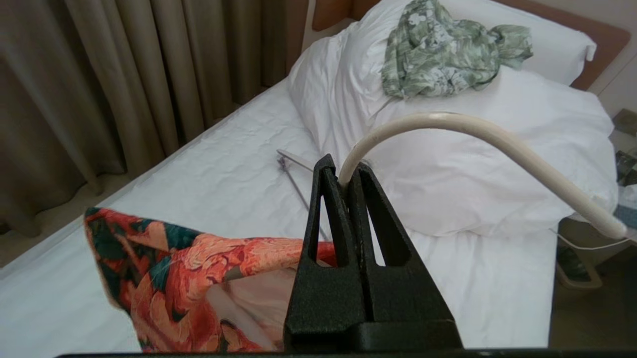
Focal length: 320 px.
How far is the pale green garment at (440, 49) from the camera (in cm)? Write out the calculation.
True size ≈ 41.9 cm
Edge pixels: (385, 49), (532, 49)
Size in pixels = 532 − 385 = 147 px
Depth = focal length × true size / size in pixels = 320 × 41.9 / 147 = 91.2 cm
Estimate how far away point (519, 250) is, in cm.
98.1
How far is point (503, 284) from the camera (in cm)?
89.4
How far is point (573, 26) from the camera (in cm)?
122.7
